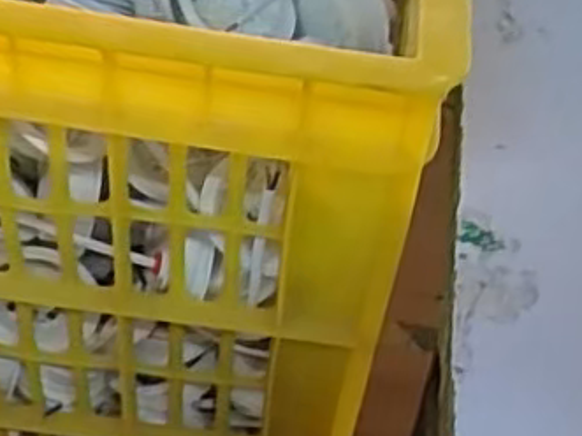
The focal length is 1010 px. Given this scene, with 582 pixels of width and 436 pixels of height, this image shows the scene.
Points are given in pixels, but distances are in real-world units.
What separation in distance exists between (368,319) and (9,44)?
0.213 meters

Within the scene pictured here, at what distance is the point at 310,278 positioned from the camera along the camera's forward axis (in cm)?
49.6

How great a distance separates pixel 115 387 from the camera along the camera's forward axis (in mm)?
630

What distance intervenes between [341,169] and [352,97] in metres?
0.034

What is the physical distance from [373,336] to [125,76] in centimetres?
18.3

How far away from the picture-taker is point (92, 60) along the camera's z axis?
0.430 metres

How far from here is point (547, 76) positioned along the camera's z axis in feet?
1.730

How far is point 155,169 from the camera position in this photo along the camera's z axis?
1.753 feet

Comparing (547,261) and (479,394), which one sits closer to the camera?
(479,394)

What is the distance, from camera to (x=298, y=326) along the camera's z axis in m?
0.517

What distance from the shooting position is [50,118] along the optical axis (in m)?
0.437

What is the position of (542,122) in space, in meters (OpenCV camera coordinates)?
(0.124, -0.047, 0.495)

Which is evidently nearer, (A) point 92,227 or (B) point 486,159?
(B) point 486,159

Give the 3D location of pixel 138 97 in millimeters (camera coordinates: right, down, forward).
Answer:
(-66, -52, 441)

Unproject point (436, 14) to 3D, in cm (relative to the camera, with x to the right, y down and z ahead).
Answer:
(6.1, -8.5, 42.4)

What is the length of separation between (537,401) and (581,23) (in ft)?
0.898

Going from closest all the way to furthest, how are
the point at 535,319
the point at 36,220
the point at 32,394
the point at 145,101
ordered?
the point at 535,319
the point at 145,101
the point at 36,220
the point at 32,394

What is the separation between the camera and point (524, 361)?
0.383 m

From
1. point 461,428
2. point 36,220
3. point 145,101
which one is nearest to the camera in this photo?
point 461,428

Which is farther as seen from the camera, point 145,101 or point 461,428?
point 145,101

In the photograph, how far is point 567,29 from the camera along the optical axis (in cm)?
56.2
